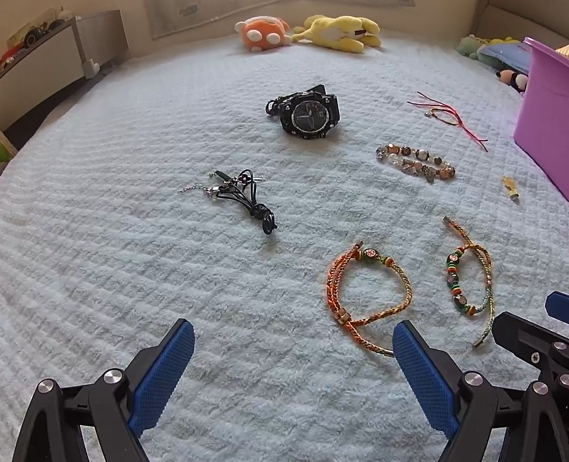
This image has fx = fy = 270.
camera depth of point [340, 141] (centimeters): 27.0
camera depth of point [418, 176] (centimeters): 23.1
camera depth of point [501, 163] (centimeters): 25.5
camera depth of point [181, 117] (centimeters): 33.4
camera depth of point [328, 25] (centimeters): 53.6
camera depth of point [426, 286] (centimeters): 15.7
